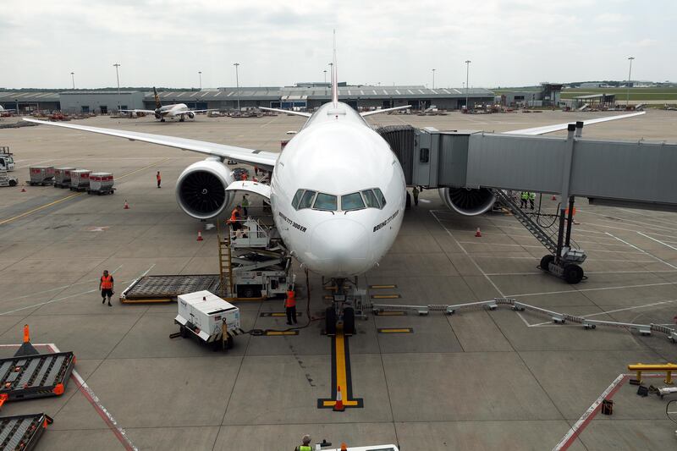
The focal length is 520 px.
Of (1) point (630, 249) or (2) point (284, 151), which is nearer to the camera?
(2) point (284, 151)

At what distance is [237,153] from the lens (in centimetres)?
2642

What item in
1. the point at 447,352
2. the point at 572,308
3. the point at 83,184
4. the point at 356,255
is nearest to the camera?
the point at 356,255

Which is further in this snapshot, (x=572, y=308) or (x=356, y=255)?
(x=572, y=308)

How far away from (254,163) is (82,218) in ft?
33.5

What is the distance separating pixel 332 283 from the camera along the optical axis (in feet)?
55.9

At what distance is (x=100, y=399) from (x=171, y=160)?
42919mm

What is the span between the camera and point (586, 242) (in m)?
23.1

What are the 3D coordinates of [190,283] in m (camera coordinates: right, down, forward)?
(-4.91, 1.94, 17.41)

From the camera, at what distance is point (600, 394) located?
36.8 ft

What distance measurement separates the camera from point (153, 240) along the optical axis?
2336 cm

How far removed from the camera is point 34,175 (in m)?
38.2

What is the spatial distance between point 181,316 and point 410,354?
20.5 ft

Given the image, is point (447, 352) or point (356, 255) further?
point (447, 352)

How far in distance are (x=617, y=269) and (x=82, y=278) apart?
19443mm

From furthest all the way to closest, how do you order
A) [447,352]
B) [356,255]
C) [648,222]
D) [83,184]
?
[83,184]
[648,222]
[447,352]
[356,255]

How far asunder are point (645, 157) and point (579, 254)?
372cm

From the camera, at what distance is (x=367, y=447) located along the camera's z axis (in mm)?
8891

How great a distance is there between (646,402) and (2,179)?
41159mm

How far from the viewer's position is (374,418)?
10.4 metres

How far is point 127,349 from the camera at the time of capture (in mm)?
13367

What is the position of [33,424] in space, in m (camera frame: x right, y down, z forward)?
(-5.74, 3.74, 9.86)

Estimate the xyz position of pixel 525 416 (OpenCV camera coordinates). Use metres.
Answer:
(3.72, 3.81, 10.43)
